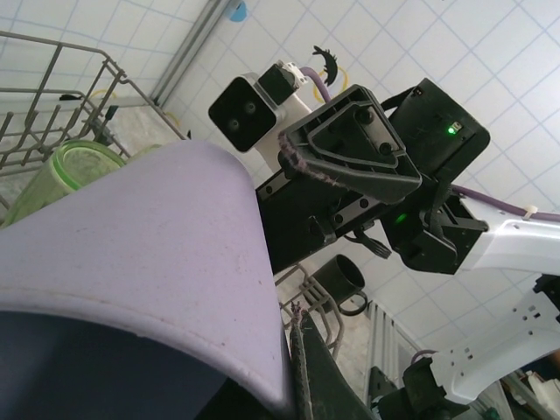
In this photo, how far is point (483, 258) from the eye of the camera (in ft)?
1.03

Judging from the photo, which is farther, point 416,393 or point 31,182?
point 416,393

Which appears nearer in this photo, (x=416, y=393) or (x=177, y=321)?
(x=177, y=321)

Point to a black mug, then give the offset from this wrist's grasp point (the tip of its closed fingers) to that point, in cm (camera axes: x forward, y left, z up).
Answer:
(339,282), offset (54.0, -11.2, -9.8)

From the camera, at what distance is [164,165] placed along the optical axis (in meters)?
0.12

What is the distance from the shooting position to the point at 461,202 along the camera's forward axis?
0.32 meters

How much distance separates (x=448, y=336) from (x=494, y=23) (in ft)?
2.27

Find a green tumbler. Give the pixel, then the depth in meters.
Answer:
(74, 171), 0.251 meters

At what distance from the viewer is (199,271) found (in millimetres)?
71

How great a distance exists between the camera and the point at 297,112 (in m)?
0.24

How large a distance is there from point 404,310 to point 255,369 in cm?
87.6

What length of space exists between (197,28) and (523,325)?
797 mm

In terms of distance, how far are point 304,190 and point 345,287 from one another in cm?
44.8

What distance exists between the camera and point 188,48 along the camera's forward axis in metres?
0.77

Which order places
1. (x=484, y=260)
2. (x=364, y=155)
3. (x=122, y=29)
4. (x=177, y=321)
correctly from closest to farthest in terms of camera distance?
1. (x=177, y=321)
2. (x=364, y=155)
3. (x=484, y=260)
4. (x=122, y=29)

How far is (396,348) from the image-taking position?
0.79 metres

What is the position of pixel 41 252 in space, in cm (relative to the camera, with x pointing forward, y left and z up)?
(6.0, 4.2, -0.7)

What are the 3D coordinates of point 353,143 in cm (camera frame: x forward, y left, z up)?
(17.8, -3.9, 3.5)

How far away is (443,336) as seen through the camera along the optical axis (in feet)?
2.79
